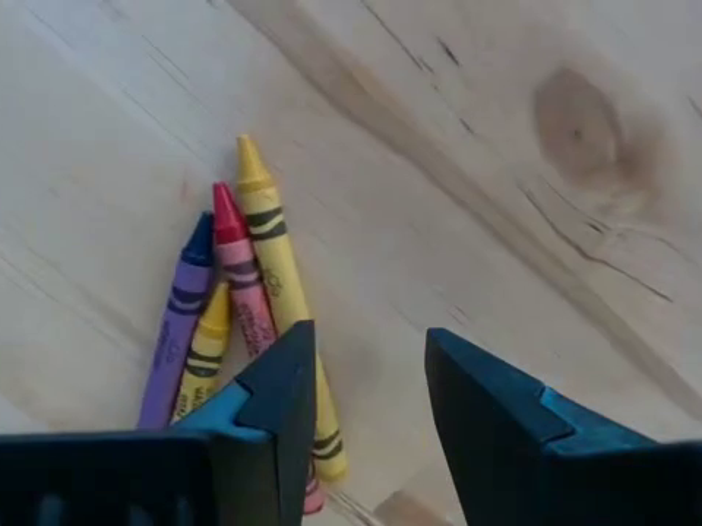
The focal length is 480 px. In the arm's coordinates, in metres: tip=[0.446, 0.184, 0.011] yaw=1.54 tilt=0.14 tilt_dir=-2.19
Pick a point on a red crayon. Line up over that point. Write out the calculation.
Red crayon: at (233, 241)
Spot straight below the gripper: (384, 323)
Offset right in the picture ≈ -0.036 m
Offset up in the picture ≈ 0.022 m
Picture right, in the arm's axes = (cos(yaw), sin(yaw)) = (cos(1.54), sin(1.54)) = (0.031, 1.000)
Picture up, in the arm's axes = (-sin(yaw), cos(yaw)) = (-1.000, 0.031)
Move = offset right × picture right + offset up × picture up = -0.036 × (0.031, 1.000) + 0.022 × (-1.000, 0.031) = (-0.023, -0.035) m
Target = tip + move = (0.446, 0.184) + (-0.023, -0.035) = (0.423, 0.149) m
Distance to move = √((-0.023)² + (-0.035)²) = 0.042 m
Lined up before moving (within 0.02 m)? 0.042 ≥ 0.02, so no
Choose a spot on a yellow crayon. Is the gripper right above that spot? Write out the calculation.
Yellow crayon: at (259, 196)
Spot straight below the gripper: (384, 323)
Offset right in the picture ≈ -0.030 m
Offset up in the picture ≈ 0.032 m
Picture right, in the arm's axes = (cos(yaw), sin(yaw)) = (cos(1.54), sin(1.54)) = (0.031, 1.000)
Picture up, in the arm's axes = (-sin(yaw), cos(yaw)) = (-1.000, 0.031)
Move = offset right × picture right + offset up × picture up = -0.030 × (0.031, 1.000) + 0.032 × (-1.000, 0.031) = (-0.033, -0.029) m
Target = tip + move = (0.446, 0.184) + (-0.033, -0.029) = (0.413, 0.155) m
Distance to move = √((-0.033)² + (-0.029)²) = 0.044 m
Lined up (within 0.02 m)? 0.044 ≥ 0.02, so no
